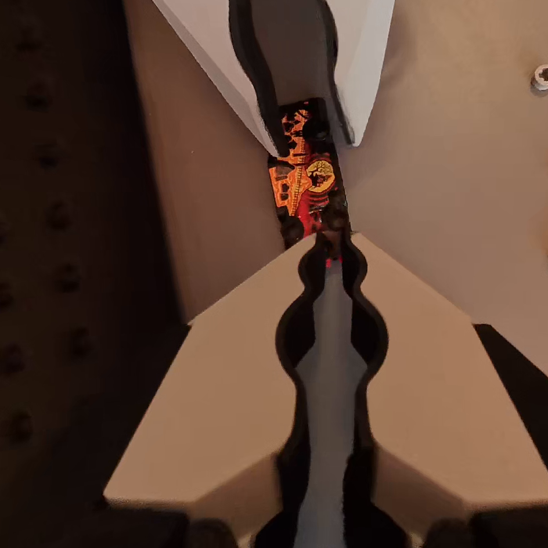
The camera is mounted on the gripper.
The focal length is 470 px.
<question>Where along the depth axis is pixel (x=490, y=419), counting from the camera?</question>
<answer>The camera sees pixel (x=490, y=419) at a depth of 7.1 cm.</answer>
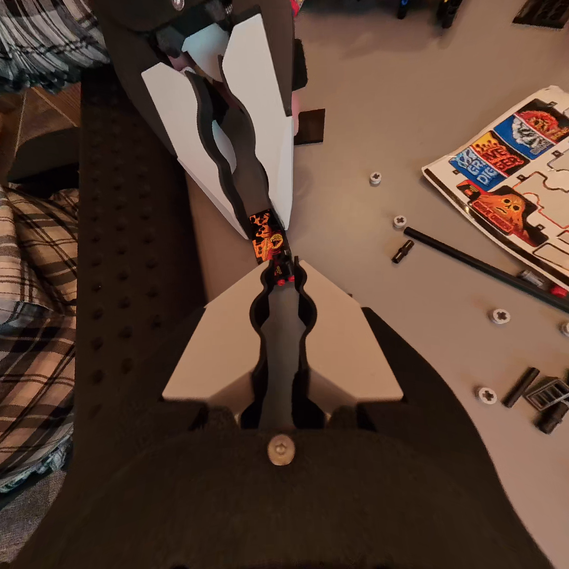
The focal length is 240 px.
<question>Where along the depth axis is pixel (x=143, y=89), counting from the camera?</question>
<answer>The camera sees pixel (x=143, y=89) at a depth of 12.8 cm.</answer>
